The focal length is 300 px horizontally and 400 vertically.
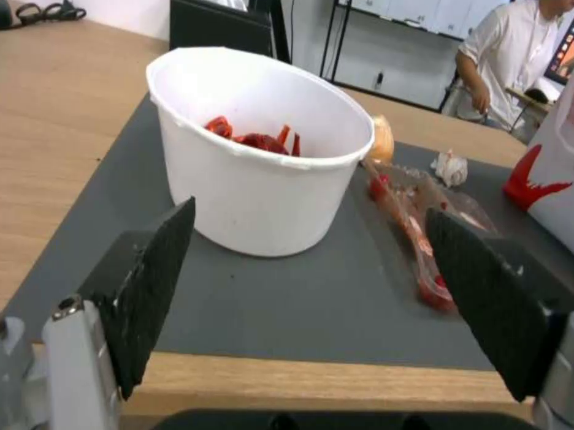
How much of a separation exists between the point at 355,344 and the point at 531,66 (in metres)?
2.236

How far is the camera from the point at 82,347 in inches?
2.50

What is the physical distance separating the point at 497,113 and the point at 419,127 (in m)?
1.524

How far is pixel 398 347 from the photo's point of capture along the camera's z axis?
254 mm

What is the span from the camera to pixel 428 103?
3217 millimetres

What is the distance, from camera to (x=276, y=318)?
24.4 centimetres

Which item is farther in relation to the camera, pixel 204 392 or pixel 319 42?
pixel 319 42

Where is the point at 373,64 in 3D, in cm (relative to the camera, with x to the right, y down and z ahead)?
(87.2, -113.9, 300.0)

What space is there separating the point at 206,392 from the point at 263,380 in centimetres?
3.9

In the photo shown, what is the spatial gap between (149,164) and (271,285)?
18.9 cm

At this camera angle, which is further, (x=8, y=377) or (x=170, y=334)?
(x=170, y=334)

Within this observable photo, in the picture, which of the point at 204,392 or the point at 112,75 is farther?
the point at 112,75

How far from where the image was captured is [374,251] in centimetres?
33.7

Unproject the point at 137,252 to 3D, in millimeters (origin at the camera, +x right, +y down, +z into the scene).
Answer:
(-44, 8, 87)

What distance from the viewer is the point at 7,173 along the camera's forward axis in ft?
0.930

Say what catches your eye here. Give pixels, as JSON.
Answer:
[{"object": "bowl", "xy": [256, 148]}]

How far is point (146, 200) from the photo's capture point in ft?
0.988

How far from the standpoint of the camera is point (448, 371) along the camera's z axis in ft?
0.821
